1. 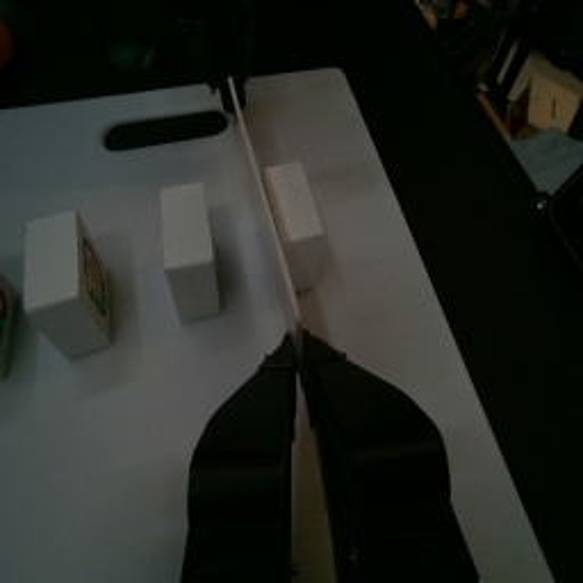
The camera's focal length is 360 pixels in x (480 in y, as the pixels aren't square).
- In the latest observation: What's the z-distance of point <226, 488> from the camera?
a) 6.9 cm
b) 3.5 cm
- a
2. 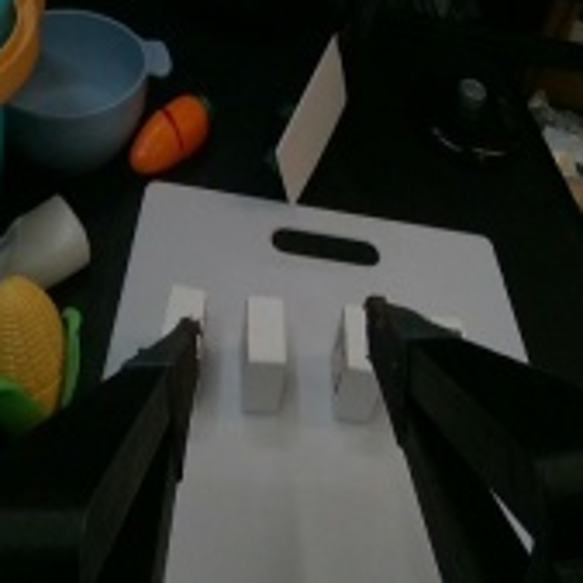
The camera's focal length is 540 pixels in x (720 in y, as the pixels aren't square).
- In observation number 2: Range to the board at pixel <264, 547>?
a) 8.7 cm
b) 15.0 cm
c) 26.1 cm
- c
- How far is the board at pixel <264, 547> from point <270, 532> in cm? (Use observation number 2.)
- 0.6 cm.
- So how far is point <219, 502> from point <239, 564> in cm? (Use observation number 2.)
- 2.5 cm.
